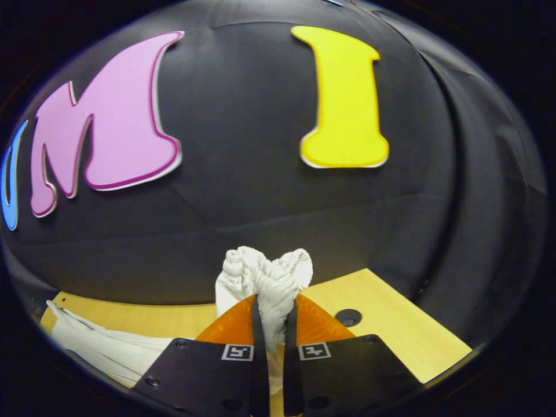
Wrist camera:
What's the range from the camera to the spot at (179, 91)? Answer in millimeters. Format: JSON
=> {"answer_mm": 182}
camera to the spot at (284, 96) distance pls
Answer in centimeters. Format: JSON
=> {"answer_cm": 23.1}
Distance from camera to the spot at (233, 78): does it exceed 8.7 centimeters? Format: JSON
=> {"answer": true}
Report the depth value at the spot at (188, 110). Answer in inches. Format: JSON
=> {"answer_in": 8.0}
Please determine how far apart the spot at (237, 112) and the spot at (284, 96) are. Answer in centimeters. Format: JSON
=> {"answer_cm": 7.5}
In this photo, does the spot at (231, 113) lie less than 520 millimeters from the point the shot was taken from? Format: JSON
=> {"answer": true}
